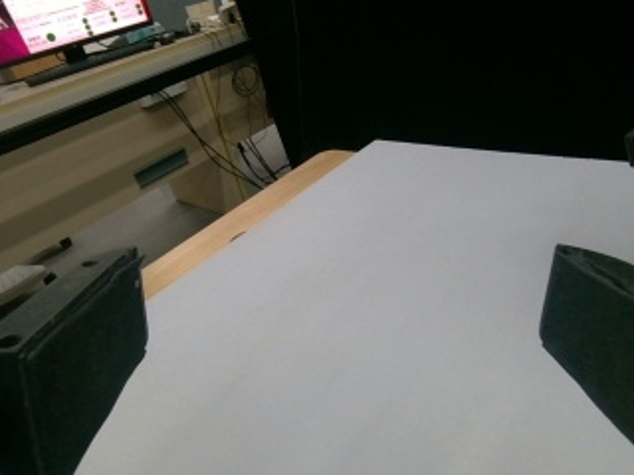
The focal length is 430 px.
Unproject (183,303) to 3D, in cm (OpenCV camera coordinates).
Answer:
(-12.6, 6.2, 39.9)

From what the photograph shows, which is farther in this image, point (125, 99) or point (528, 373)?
point (125, 99)

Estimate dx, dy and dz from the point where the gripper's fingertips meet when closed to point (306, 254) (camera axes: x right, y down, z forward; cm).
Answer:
(-1.6, 0.9, 31.4)

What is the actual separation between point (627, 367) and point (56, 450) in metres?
0.092

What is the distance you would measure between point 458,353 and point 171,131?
143.4 cm

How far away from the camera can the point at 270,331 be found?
0.346 meters

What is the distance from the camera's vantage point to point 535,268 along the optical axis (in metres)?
0.349

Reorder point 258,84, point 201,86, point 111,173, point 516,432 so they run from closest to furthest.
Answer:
point 516,432 → point 111,173 → point 201,86 → point 258,84

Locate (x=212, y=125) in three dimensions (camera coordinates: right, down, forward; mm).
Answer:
(-402, -431, 1634)

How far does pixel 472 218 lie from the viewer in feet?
1.386

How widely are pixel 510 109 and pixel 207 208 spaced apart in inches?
54.08

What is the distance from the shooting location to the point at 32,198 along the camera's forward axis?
122.8 centimetres

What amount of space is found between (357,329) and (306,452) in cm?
10.2

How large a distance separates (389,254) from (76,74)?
1421mm

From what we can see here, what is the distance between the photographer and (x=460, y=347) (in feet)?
0.977

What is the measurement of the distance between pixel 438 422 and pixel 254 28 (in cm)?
137.6

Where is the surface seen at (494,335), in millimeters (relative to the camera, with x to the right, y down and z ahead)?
(122, 68, 301)

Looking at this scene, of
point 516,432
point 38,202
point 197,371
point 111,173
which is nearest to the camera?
point 516,432

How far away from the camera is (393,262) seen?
0.391m

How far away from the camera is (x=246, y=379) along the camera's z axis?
1.014 ft

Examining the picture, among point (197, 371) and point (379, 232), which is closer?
point (197, 371)

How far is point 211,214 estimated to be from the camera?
1.988m

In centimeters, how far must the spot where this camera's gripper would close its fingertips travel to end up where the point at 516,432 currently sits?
19.5

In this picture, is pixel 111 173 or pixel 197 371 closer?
pixel 197 371

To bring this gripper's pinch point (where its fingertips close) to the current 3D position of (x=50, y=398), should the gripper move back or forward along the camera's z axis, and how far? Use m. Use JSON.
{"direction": "back", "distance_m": 0.053}

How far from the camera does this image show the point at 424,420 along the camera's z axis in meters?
0.258

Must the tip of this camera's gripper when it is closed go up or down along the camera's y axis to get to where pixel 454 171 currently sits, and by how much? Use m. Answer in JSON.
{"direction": "up", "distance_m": 0.084}
